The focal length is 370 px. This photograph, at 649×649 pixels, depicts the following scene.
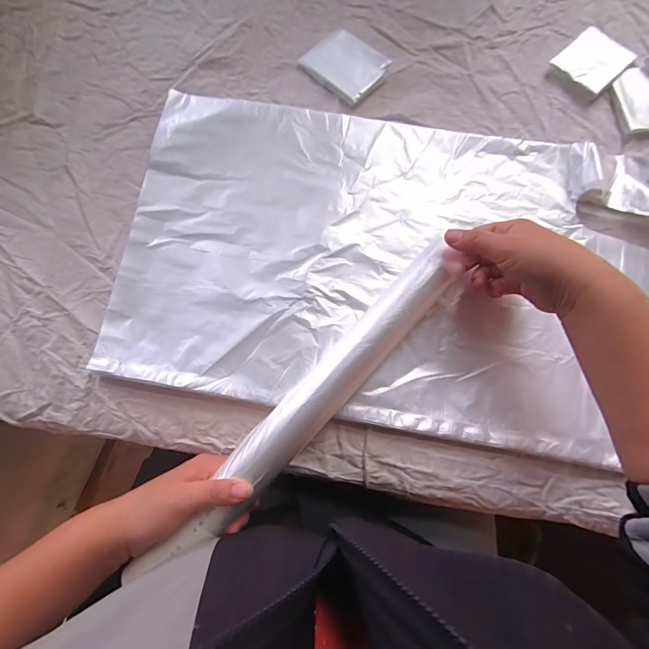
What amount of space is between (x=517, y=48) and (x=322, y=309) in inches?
15.17

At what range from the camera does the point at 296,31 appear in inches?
17.34

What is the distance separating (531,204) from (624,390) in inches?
8.28

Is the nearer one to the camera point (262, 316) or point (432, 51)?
point (262, 316)

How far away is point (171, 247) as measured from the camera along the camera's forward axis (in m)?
0.376

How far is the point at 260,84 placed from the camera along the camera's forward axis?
42.6cm

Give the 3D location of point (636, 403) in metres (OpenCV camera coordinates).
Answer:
(0.204, 0.052, 0.245)

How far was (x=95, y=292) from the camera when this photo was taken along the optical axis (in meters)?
0.380

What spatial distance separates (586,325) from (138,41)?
1.812 feet

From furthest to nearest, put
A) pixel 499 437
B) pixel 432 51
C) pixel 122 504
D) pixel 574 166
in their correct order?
pixel 432 51, pixel 574 166, pixel 499 437, pixel 122 504

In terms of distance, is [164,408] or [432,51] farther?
[432,51]

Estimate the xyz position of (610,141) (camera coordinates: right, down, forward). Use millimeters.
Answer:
(310, -199, 406)

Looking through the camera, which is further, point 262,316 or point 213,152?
point 213,152

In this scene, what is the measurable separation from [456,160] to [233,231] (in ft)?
0.802

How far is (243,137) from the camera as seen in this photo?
1.304 feet

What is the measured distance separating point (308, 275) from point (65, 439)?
630 millimetres

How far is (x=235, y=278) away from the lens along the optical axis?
1.204 feet

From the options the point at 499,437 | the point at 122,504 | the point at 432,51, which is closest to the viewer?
the point at 122,504

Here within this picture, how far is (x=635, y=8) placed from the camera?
44.3 cm

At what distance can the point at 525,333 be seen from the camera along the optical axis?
0.355 metres

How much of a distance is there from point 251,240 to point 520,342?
0.918ft

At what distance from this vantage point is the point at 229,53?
43.4 centimetres

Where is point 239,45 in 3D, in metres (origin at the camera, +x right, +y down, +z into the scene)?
(-0.099, -0.325, 0.436)
